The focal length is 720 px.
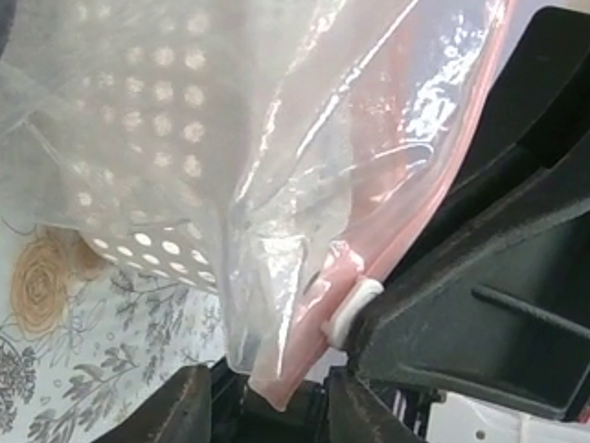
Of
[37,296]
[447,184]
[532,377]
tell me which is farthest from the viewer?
[37,296]

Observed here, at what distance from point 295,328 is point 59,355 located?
0.199m

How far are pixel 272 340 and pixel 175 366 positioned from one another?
31.4 centimetres

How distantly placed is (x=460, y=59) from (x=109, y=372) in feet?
0.850

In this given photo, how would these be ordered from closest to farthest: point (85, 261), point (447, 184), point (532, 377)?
point (447, 184) < point (532, 377) < point (85, 261)

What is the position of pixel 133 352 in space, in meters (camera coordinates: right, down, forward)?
(-0.085, 0.068, 0.370)

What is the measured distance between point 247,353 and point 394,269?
0.132ft

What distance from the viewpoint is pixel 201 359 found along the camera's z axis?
474mm

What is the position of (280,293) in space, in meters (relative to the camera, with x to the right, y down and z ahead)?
(-0.003, 0.013, 0.126)

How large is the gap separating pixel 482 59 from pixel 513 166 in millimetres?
46

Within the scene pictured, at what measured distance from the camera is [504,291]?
0.165 metres

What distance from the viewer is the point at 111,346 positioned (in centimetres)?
34.5

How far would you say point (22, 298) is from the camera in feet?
0.889

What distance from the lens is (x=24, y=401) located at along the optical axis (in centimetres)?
27.7

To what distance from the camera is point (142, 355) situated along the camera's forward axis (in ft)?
1.250

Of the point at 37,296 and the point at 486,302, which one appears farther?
the point at 37,296

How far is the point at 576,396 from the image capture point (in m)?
0.182

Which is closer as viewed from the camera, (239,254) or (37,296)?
(239,254)

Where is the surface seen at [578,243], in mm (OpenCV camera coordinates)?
(71, 6, 184)

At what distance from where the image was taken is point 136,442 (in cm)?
9.8

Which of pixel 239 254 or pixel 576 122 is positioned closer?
pixel 239 254

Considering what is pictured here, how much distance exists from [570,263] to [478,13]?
7.4cm

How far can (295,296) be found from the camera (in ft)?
0.424
